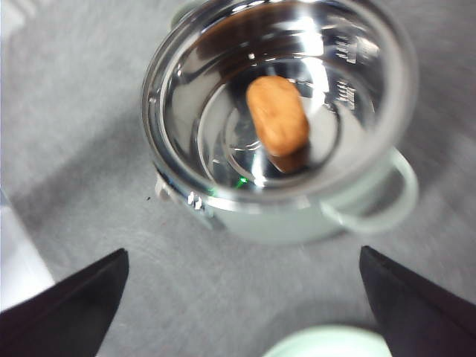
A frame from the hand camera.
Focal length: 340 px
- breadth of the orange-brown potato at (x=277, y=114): 0.049 m
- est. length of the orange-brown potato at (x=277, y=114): 0.084 m
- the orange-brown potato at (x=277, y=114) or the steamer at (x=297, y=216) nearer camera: The steamer
